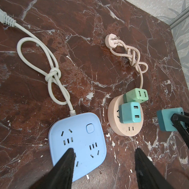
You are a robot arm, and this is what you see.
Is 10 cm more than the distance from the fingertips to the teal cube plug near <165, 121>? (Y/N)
N
